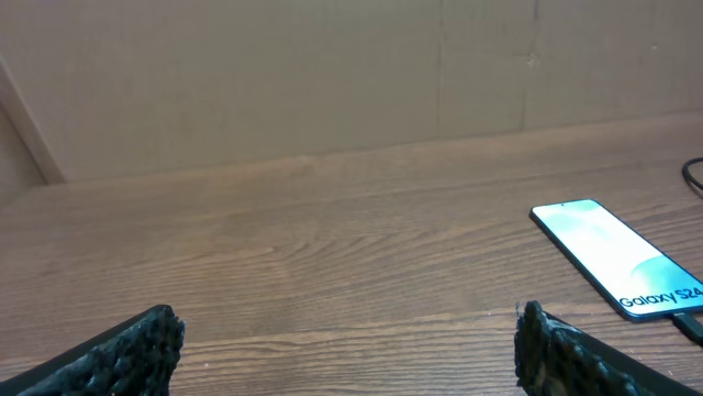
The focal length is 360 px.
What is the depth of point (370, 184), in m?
0.510
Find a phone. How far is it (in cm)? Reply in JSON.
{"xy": [650, 289], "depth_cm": 28.6}
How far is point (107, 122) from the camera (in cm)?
60.1
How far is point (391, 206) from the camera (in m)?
0.454
